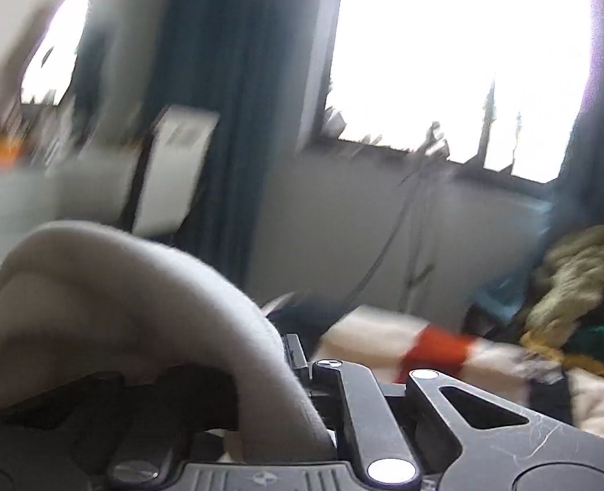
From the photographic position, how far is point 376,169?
174.3 cm

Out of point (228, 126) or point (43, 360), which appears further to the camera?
point (228, 126)

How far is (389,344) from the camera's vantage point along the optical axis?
585mm

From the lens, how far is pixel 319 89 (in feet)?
6.082

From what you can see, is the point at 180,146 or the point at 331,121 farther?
the point at 331,121

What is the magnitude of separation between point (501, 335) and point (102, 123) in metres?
1.683

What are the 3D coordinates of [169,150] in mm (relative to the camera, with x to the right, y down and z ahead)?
(-380, -276, 1208)

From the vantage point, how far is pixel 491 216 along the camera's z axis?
1610mm

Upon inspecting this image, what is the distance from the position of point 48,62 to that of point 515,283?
185.9cm

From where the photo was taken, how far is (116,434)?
0.070m

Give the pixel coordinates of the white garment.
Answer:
[144,288]

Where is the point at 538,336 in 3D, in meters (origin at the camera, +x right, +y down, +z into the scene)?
(0.753, 0.286, 1.222)

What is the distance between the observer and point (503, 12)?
158.1cm

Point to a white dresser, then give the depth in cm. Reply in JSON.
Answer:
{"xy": [27, 195], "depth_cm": 93.5}

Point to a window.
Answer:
(455,36)

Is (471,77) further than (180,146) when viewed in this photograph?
Yes

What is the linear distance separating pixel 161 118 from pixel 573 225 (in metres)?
1.473

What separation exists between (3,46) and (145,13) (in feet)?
2.550

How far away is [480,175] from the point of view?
1687 mm

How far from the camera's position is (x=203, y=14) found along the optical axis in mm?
1745
